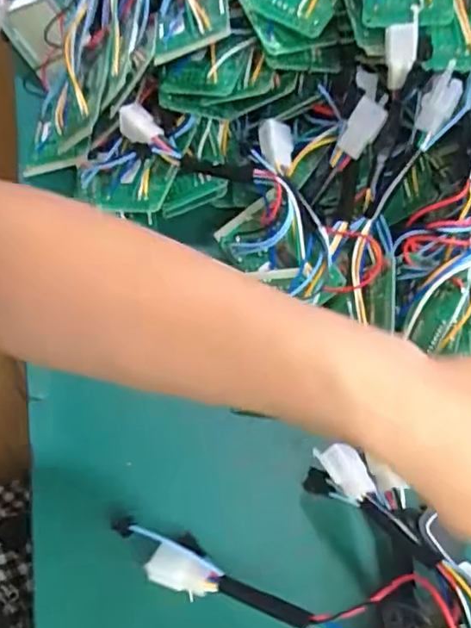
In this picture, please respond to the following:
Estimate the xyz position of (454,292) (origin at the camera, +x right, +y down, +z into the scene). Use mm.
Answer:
(121, -10, 329)

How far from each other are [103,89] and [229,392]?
0.273 metres

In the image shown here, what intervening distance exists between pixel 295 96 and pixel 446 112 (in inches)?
3.90

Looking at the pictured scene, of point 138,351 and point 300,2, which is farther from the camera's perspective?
point 300,2

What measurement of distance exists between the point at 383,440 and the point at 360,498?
11.0 cm

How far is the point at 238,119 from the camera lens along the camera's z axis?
0.439 meters

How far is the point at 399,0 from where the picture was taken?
1.197 feet

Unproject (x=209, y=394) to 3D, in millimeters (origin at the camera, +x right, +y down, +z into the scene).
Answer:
(-10, 33, 233)

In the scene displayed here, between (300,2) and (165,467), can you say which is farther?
(300,2)

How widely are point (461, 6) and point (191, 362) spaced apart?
26.7cm

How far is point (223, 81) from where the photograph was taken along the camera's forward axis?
16.19 inches

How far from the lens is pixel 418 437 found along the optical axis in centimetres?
18.9

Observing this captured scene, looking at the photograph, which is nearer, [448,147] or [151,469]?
[151,469]

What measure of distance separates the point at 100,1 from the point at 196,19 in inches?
2.63

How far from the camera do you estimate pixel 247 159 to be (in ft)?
1.307

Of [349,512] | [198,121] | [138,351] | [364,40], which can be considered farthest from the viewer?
[198,121]

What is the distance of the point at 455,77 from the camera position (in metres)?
0.362

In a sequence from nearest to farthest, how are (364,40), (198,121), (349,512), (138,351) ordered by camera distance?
(138,351)
(349,512)
(364,40)
(198,121)

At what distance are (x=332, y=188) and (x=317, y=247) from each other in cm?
4.5

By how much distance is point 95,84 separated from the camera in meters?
0.435

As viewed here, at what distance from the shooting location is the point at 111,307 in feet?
0.757

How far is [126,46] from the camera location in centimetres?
42.9

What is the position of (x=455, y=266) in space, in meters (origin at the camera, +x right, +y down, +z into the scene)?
(0.120, -0.023, 0.327)
